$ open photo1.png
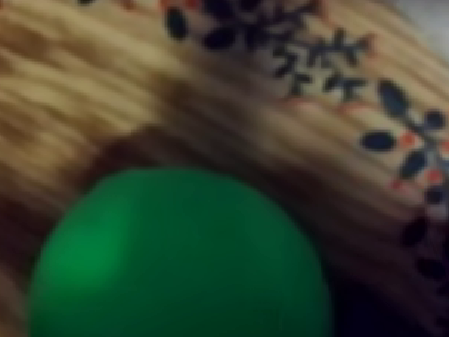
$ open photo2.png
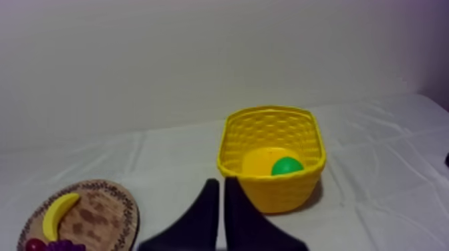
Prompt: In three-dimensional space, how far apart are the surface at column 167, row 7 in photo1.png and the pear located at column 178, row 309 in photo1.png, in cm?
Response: 6.6

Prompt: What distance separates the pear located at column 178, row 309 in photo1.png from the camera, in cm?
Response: 9.7

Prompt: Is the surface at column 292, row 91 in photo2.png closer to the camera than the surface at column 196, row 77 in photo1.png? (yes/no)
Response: no

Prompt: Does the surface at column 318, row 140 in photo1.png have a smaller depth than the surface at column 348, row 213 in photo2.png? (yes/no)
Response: yes

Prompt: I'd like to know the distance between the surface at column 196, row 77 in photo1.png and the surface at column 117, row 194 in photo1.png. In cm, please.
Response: 3.7

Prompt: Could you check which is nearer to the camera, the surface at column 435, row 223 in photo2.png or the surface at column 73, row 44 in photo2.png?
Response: surface at column 435, row 223 in photo2.png

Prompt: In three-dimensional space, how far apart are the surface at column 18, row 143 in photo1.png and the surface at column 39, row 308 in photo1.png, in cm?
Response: 5.8

